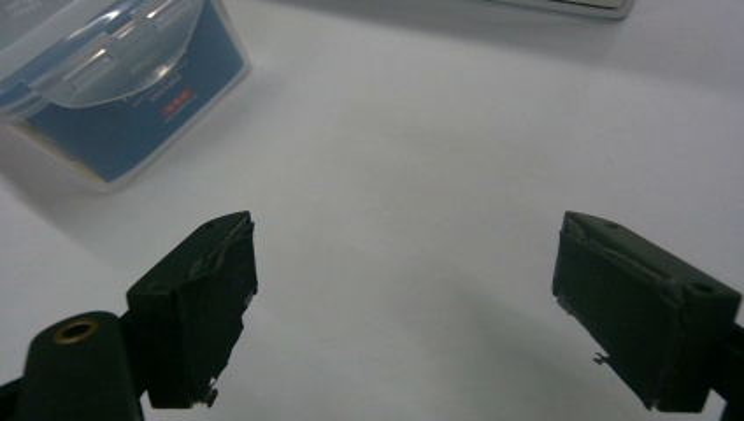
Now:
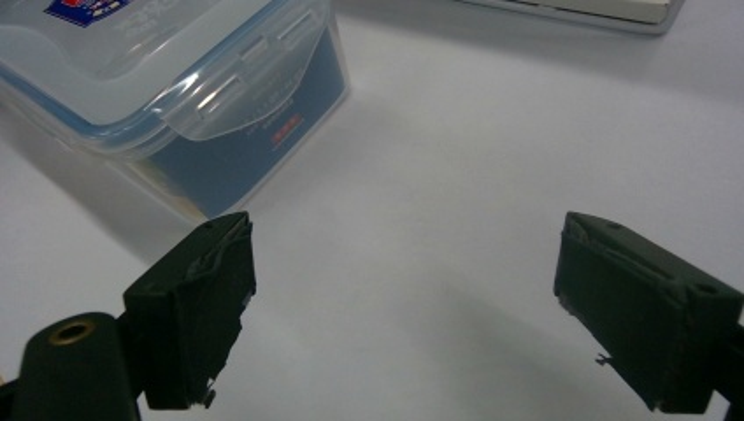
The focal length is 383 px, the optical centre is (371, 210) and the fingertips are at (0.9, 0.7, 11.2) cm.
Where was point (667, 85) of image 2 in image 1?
[627, 68]
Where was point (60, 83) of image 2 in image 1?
out of view
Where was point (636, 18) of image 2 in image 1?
[591, 2]
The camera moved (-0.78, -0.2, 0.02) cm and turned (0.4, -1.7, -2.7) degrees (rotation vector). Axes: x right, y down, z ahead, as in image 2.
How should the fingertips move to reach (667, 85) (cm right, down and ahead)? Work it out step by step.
Match in image 1: (627, 68)
Lens distortion: small
Without the rotation = (627, 68) rotated by (-0.4, 1.7, 2.7) degrees = (650, 81)
Shift in x = 650 - 667 = -17 px
Pixels from centre = 650 - 371 = 279 px
Depth = (focal length · move right - pixels from centre · move ahead) / shift = (383 · (-0.78) - 279 · 0.02) / (-17) = (-298.74 - 5.58) / (-17) = -304.32 / (-17) = 17.9 cm
Right of the camera ≈ 14.0 cm
Down from the camera ≈ -5.9 cm
From the fingertips = (right, down, depth) - fingertips = (14.0, -5.9, 17.9) - (0.9, 0.7, 11.2) = (13.1, -6.6, 6.7) cm
Is that point where the fingertips would close? no
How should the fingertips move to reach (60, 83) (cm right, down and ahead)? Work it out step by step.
Match in image 1: out of view, so can't triangulate
Estimated depth ≈ 13.9 cm
Right of the camera = (x - centre x) · depth / focal length = (60 - 371) · 13.9 / 383 = -11.3 cm
Down from the camera = (y - centre y) · depth / focal length = (83 - 210) · 13.9 / 383 = -4.6 cm
From the fingertips = (right, down, depth) - fingertips = (-11.3, -4.6, 13.9) - (0.9, 0.7, 11.2) = (-12.2, -5.3, 2.7) cm
Is that point where the fingertips would close? no
